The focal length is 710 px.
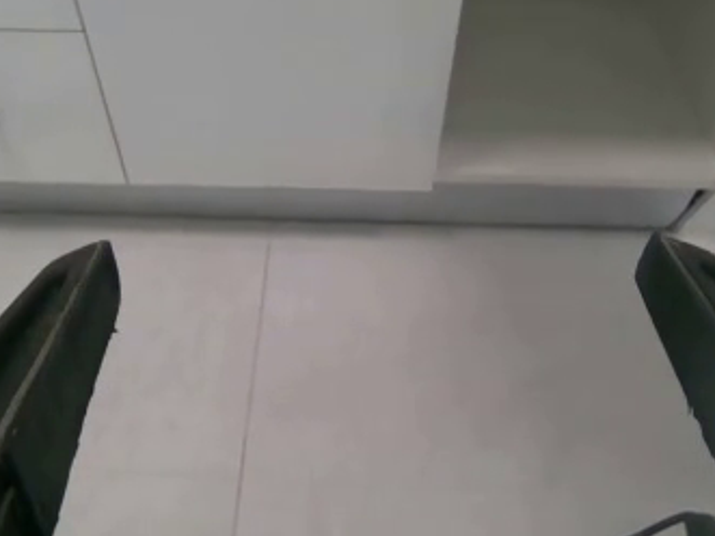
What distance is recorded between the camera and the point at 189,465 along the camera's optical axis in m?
0.747

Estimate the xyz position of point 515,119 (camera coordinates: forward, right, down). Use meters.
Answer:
(0.962, 0.210, -0.197)

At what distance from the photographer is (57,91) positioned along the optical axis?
30.78 inches

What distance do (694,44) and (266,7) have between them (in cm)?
60.6

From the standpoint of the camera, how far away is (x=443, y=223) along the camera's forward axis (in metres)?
1.003

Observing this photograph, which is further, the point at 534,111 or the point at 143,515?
the point at 534,111

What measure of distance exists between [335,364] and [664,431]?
0.382 metres

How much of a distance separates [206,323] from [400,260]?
10.65 inches

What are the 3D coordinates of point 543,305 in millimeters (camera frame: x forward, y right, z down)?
(917, 238, 49)

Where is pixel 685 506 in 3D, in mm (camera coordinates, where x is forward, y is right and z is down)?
(746, 346, 252)

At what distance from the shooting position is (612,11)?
115.3 cm

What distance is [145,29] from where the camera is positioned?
0.725 m

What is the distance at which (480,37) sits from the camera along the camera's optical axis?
42.61 inches

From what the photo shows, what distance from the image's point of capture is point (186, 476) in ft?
2.425

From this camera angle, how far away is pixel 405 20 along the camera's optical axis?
71.9cm

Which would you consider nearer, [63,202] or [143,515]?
[143,515]

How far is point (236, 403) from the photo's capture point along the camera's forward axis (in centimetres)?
80.3

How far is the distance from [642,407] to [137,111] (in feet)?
2.212

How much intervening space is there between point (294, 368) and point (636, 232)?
1.714ft

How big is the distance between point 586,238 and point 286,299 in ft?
1.405

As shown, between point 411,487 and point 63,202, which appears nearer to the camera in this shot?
point 411,487
